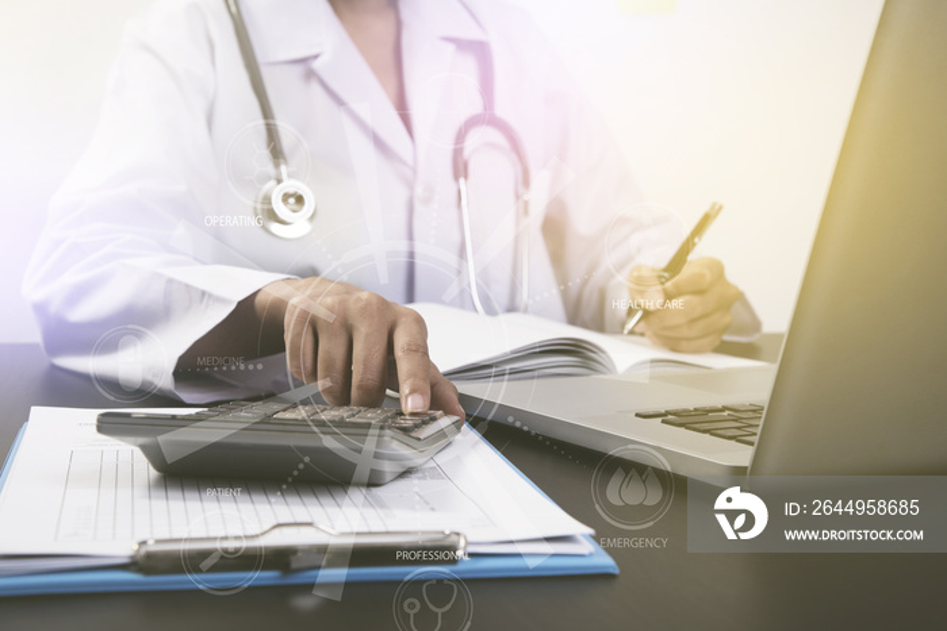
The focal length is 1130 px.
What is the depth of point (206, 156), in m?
1.070
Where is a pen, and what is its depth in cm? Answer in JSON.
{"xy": [678, 260], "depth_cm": 100.7}
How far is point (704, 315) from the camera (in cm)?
99.0
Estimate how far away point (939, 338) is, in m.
0.473
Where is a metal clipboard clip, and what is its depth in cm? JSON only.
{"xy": [296, 551], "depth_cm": 41.2}
